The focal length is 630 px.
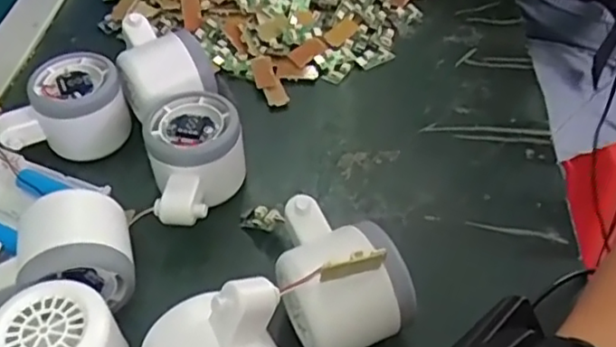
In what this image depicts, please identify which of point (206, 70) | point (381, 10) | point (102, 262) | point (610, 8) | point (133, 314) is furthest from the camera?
point (610, 8)

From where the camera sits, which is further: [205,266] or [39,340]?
[205,266]

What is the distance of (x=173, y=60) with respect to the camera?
1.403 feet

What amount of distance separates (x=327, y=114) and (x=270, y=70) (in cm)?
6.1

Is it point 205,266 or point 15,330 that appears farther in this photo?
point 205,266

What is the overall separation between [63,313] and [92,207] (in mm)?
69

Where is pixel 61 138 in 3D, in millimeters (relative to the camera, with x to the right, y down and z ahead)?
(-166, -23, 418)

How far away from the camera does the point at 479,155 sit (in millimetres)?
427

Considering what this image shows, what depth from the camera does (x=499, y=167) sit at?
1.377 ft

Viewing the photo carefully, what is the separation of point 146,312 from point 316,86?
0.703ft

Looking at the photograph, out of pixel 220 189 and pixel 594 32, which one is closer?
pixel 220 189

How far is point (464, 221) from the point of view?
0.390m

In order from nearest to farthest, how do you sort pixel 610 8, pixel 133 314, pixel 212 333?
pixel 212 333 < pixel 133 314 < pixel 610 8

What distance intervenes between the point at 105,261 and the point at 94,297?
0.98 inches

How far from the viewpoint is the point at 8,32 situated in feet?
1.719

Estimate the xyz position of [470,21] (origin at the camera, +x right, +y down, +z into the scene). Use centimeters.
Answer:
(13.7, -12.9, 53.4)

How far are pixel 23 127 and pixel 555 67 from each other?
0.571 m

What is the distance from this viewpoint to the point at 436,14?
539mm

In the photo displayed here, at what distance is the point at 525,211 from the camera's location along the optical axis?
0.392m

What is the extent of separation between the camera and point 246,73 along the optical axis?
486 millimetres

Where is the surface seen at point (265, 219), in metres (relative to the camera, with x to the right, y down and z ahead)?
(-0.026, 0.027, 0.379)

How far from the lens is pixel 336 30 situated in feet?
1.660

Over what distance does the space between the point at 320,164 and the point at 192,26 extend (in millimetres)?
183
